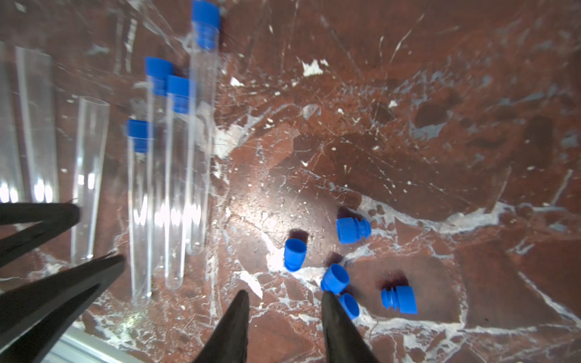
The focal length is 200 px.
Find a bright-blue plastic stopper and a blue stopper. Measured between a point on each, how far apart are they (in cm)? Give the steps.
Bright-blue plastic stopper: pixel (354, 230), depth: about 13.0 cm
Blue stopper: pixel (295, 247), depth: about 14.5 cm
Difference across the image: about 3.9 cm
Depth difference = 14.5 - 13.0 = 1.5 cm
Total distance = sqrt(difference across the image^2 + depth difference^2) = sqrt(3.9^2 + 1.5^2) = 4.2 cm
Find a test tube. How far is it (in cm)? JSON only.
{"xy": [93, 109], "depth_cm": 15.8}
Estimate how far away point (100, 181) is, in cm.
17.4
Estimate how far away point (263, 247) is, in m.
0.16
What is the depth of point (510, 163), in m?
0.12
